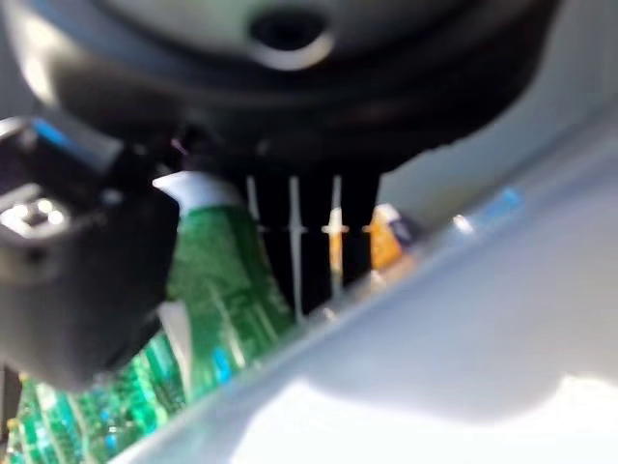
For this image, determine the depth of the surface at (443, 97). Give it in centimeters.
About 5 centimeters.
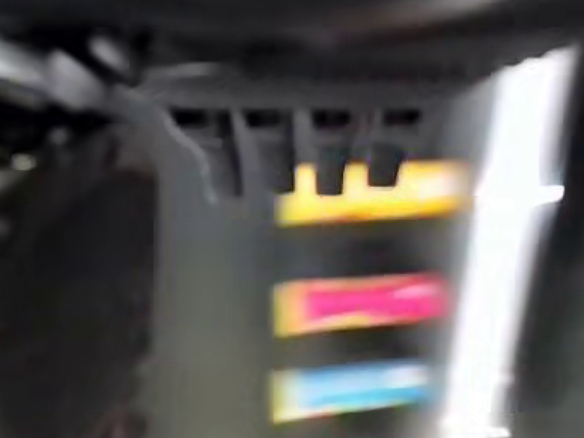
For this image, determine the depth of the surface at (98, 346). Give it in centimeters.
About 12 centimeters.
